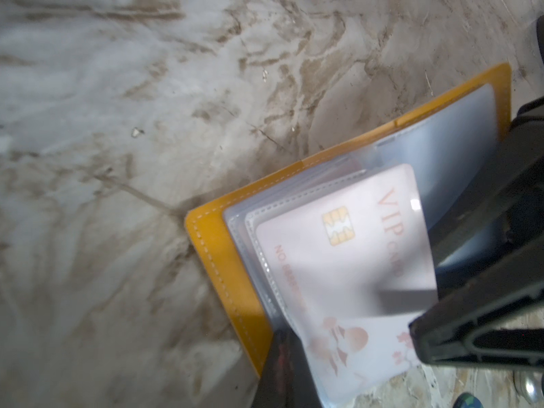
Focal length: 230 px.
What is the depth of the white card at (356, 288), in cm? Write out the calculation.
Real span ≈ 5.5 cm
Opposite edges: (288, 317), (431, 258)
Span in pixels = √((431 − 288)² + (317 − 258)²) = 155 px
Distance = focal length × real span ÷ span in pixels = 230 × 5.5 ÷ 155 = 8.2 cm
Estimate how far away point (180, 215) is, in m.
0.089
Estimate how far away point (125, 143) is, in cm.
8.3
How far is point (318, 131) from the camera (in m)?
0.124
